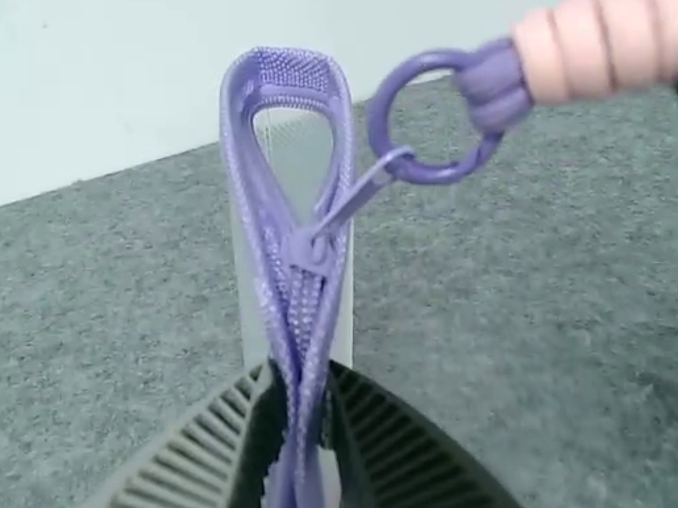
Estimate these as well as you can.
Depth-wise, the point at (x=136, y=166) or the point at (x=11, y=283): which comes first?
I'd say the point at (x=11, y=283).
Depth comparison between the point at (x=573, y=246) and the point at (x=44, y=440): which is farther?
The point at (x=573, y=246) is more distant.
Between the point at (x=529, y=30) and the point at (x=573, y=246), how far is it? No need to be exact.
It comes to 35 centimetres.
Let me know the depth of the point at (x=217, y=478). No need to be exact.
Somewhere near 9 centimetres.
